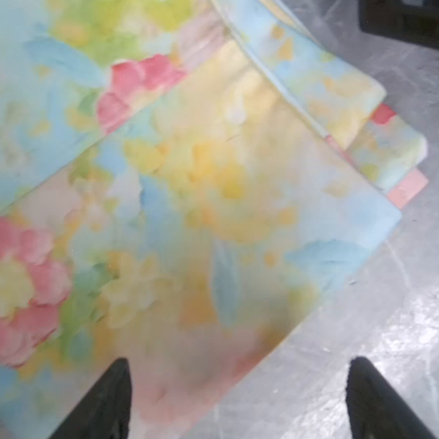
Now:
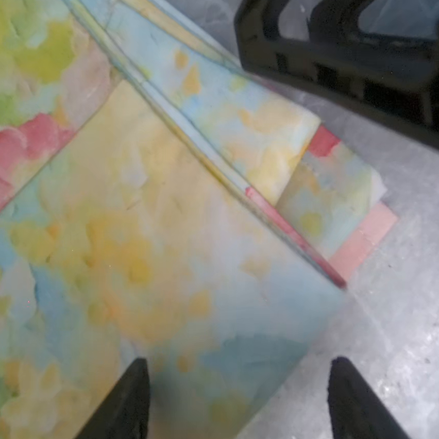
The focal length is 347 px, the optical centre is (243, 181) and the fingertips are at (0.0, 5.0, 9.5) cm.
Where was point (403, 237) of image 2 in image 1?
[427, 199]
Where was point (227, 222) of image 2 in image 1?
[315, 155]
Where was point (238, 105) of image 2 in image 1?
[324, 74]
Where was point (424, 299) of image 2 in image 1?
[437, 249]
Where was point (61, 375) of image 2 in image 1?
[158, 265]
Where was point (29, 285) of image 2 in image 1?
[136, 190]
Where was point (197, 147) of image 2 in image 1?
[288, 100]
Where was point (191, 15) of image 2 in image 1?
[283, 0]
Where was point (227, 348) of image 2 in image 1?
[308, 249]
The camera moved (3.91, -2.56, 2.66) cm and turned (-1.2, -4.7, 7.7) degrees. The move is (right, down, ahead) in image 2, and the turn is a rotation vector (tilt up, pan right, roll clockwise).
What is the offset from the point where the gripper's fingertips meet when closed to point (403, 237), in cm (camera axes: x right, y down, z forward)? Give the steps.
Match in image 1: (427, 199)
Lens distortion: small
With the camera's turn undone = (427, 199) rotated by (1.2, 4.7, -7.7) degrees = (465, 164)
Parallax in y = 164 − 237 = -73 px
Pixels from centre = 164 − 181 = -17 px
Depth = (focal length × move down − pixels from centre × move ahead) / parallax = (347 × (-2.56) − (-17) × 2.66) / (-73) = (-888.32 − (-45.22)) / (-73) = -843.1 / (-73) = 11.5 cm
Right of the camera = (x − centre x) × depth / focal length = (403 − 243) × 11.5 / 347 = 5.3 cm
Down from the camera = (y − centre y) × depth / focal length = (237 − 181) × 11.5 / 347 = 1.9 cm
From the fingertips = (right, down, depth) − fingertips = (5.3, 1.9, 11.5) − (0.0, 5.0, 9.5) = (5.3, -3.1, 2.0) cm
Between the fingers? no
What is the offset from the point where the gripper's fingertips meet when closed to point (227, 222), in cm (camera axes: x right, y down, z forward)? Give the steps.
Match in image 1: (315, 155)
Lens distortion: small
With the camera's turn undone = (315, 155) rotated by (1.2, 4.7, -7.7) degrees = (341, 136)
Parallax in x = 341 − 227 = 114 px
Pixels from centre = 341 − 243 = 98 px
Depth = (focal length × move right − pixels from centre × move ahead) / parallax = (347 × 3.91 − 98 × 2.66) / 114 = (1356.77 − 260.68) / 114 = 1096.09 / 114 = 9.6 cm
Right of the camera = (x − centre x) × depth / focal length = (227 − 243) × 9.6 / 347 = -0.4 cm
Down from the camera = (y − centre y) × depth / focal length = (222 − 181) × 9.6 / 347 = 1.1 cm
From the fingertips = (right, down, depth) − fingertips = (-0.4, 1.1, 9.6) − (0.0, 5.0, 9.5) = (-0.4, -3.9, 0.1) cm
Between the fingers? no
